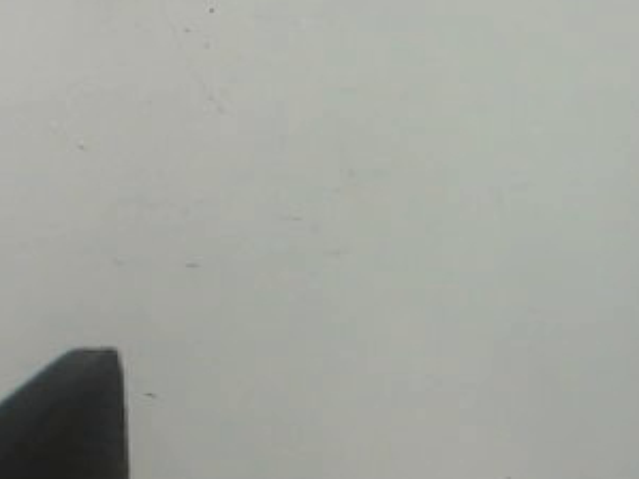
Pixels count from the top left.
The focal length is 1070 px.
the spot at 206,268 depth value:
0.43 meters
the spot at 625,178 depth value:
0.43 meters
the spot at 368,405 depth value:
0.39 meters
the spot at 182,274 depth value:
0.43 meters
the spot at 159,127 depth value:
0.47 meters
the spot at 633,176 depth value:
0.43 meters
